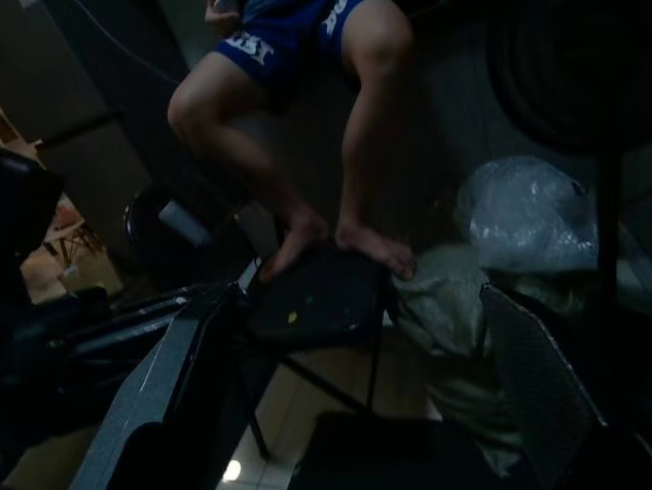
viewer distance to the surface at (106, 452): 62 mm
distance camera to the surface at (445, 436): 902 mm
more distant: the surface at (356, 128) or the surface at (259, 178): the surface at (259, 178)
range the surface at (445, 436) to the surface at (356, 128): 678 mm
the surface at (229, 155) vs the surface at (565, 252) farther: the surface at (229, 155)
